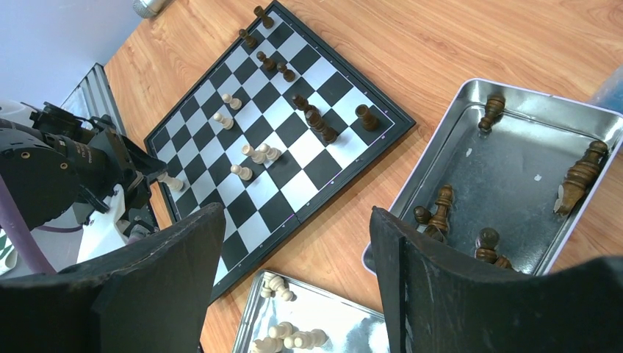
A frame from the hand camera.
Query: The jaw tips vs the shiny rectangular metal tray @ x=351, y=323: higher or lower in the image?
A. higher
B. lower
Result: A
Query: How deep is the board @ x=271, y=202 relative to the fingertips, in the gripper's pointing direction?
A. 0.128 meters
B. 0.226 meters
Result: A
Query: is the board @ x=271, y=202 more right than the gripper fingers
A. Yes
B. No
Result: B
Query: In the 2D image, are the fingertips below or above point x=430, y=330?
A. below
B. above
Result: B
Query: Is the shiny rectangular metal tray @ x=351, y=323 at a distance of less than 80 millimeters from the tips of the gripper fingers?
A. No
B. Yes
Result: A
